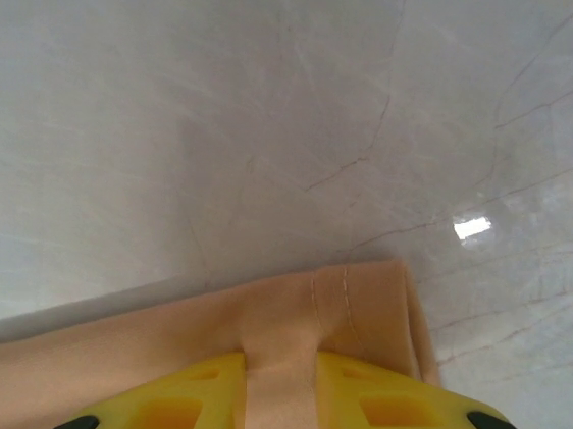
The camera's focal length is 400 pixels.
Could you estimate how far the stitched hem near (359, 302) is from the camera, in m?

about 0.082 m

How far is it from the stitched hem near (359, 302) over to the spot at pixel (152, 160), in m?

about 0.050 m

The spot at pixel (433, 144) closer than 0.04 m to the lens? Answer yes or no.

no

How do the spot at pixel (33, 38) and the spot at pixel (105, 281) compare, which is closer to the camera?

the spot at pixel (33, 38)

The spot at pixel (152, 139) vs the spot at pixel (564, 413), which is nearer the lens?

the spot at pixel (152, 139)

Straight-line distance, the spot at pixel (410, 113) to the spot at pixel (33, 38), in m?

about 0.065 m

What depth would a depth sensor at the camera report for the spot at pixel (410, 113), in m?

about 0.070 m

